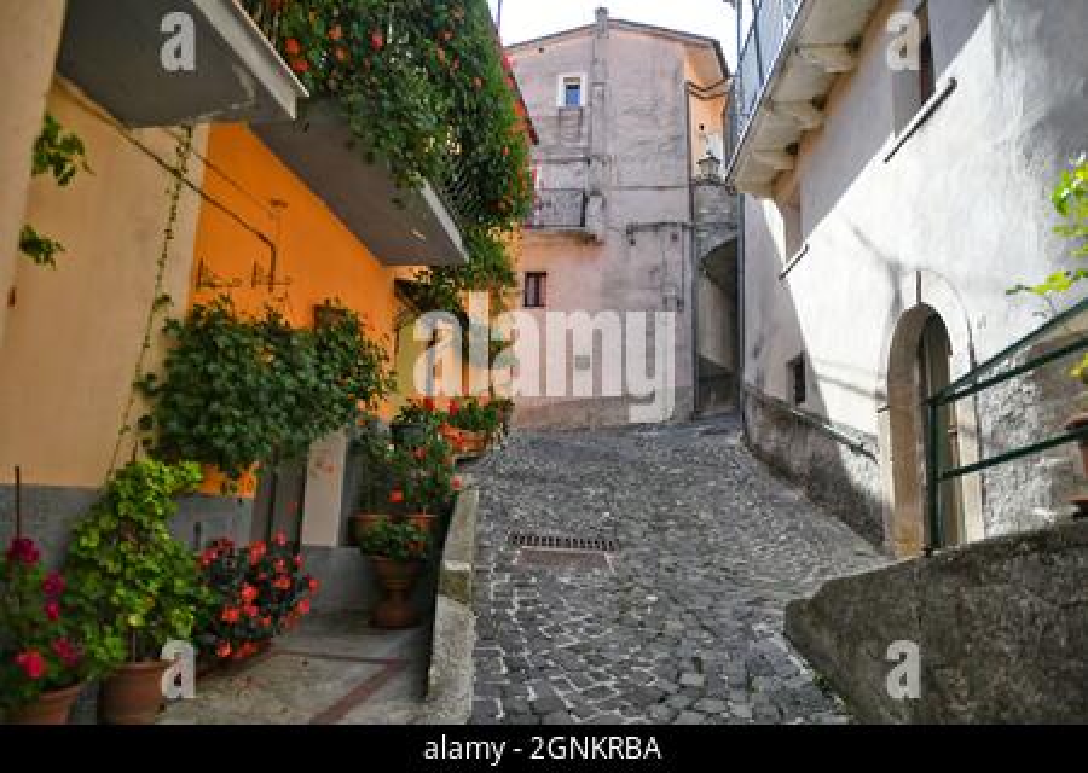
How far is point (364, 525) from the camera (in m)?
6.20
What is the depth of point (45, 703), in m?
2.72
